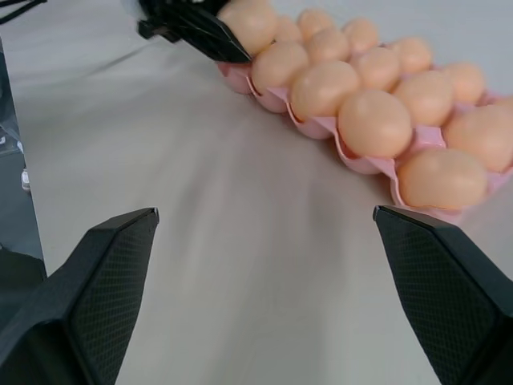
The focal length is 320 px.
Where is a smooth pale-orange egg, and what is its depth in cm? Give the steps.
Position in the image: (374, 120)
Edge pixels: (337, 123), (411, 123)
Apparent size = 411 - 337 = 74 px
Physical size ~ 4.1 cm
Depth = focal length * physical size / apparent size = 320 * 4.1 / 74 = 17.7 cm
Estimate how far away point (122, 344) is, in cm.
7.4
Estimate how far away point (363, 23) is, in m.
0.27
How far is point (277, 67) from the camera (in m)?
0.23
